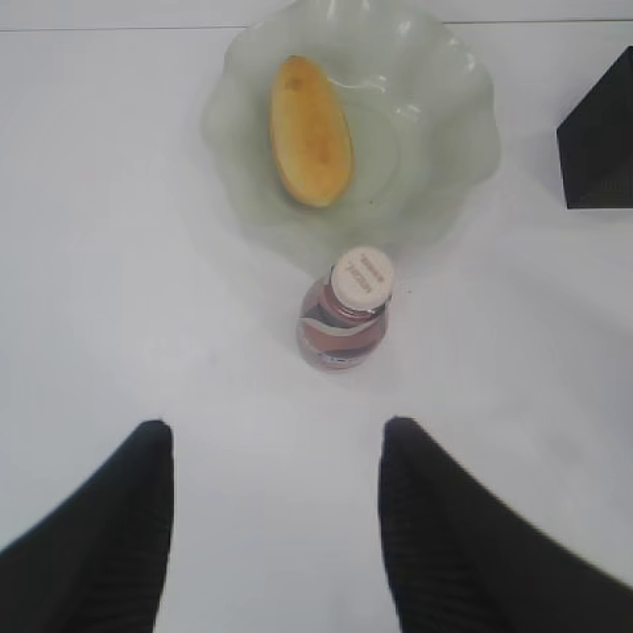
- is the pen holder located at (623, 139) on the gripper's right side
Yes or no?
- yes
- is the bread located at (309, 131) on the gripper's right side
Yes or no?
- yes
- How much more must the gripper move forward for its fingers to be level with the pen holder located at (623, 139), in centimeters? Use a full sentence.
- In the gripper's forward direction, the gap from the tips to the pen holder located at (623, 139) measures 34 centimeters.
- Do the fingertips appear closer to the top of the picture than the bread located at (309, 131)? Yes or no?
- No.
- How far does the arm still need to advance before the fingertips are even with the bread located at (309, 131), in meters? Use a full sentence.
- Ignoring sideways offset, the bread located at (309, 131) is ahead of the fingertips along the tool axis by 0.38 meters.
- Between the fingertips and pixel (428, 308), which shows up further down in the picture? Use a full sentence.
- The fingertips are further down in the picture.
